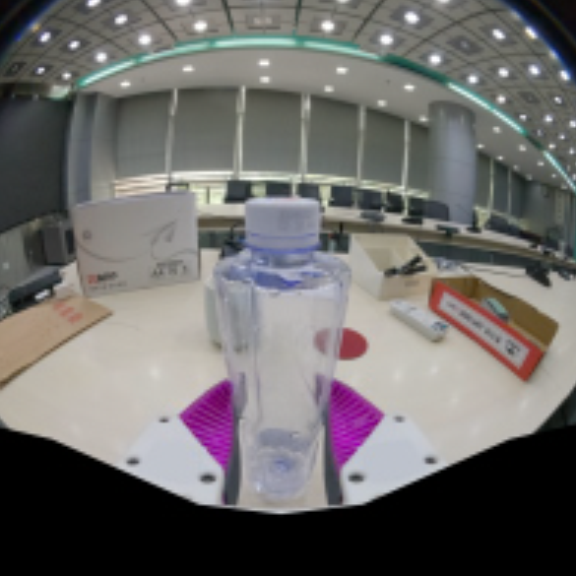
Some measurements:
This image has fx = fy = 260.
Distance from point (75,196) to the white cardboard box seen at (134,237)?

176.4 inches

Give the pixel coordinates of a white table.

(128,364)

How far back from the lens is point (415,397)?

11.7 inches

Depth reading at point (267,96)?

162.5 inches

